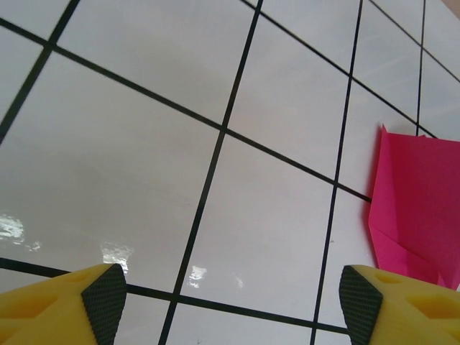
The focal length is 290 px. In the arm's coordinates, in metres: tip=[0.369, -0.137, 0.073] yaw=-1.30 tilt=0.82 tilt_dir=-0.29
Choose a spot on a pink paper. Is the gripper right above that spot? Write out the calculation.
Pink paper: at (414, 215)
Where the gripper would land: (171, 261)
Error right in the picture ≈ 0.207 m
Error up in the picture ≈ 0.029 m
Picture right, in the arm's axes = (cos(yaw), sin(yaw)) = (cos(-1.30), sin(-1.30)) = (0.267, -0.964)
Picture up, in the arm's axes = (-sin(yaw), cos(yaw)) = (0.964, 0.267)
Move = error right × picture right + error up × picture up = 0.207 × (0.267, -0.964) + 0.029 × (0.964, 0.267) = (0.083, -0.192) m
Target = tip + move = (0.369, -0.137) + (0.083, -0.192) = (0.452, -0.329) m
Distance to move = √(0.083² + (-0.192)²) = 0.209 m
Lined up (within 0.02 m)? 0.209 ≥ 0.02, so no
